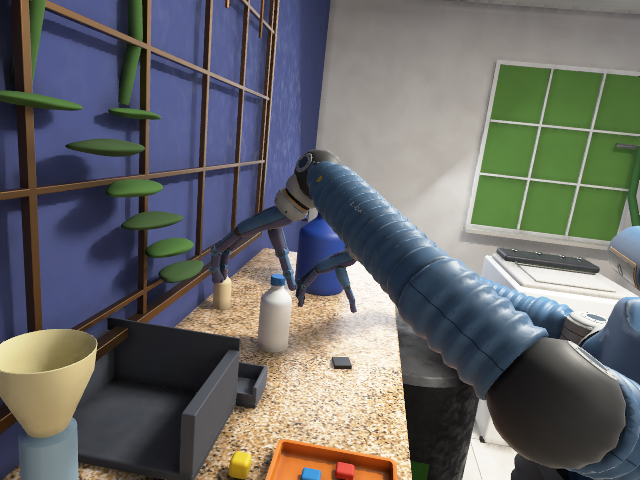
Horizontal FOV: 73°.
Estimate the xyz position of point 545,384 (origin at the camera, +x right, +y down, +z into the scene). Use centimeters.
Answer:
(19.3, 12.4, 37.1)

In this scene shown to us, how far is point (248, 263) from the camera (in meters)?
2.064

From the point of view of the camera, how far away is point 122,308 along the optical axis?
1033 mm

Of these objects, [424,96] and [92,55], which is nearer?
[92,55]

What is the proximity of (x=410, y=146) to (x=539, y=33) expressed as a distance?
1298 millimetres

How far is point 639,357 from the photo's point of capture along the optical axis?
0.831 m

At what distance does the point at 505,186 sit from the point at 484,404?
193.6cm

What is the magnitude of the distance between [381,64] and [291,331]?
9.514 feet

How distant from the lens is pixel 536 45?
343.4cm

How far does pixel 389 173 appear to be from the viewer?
3795mm

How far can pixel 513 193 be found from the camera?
11.959ft

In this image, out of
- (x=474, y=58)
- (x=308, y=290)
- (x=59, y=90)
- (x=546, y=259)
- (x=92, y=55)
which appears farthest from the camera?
(x=474, y=58)

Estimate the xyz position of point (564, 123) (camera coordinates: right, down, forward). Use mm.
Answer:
(1967, -937, 3481)

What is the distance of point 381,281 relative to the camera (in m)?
0.525

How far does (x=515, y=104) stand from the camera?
11.480ft

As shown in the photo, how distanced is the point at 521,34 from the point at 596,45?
0.575 metres

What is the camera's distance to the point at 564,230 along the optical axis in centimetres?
365.3

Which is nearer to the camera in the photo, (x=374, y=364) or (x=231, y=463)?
(x=231, y=463)

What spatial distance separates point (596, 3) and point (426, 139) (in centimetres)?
151.5

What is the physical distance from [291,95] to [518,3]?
6.923 ft

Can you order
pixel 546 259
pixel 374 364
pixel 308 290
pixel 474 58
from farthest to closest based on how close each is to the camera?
pixel 474 58, pixel 546 259, pixel 308 290, pixel 374 364

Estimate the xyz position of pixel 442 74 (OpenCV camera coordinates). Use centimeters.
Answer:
(101.1, -136.6, 357.0)

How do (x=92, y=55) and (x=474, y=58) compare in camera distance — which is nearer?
(x=92, y=55)
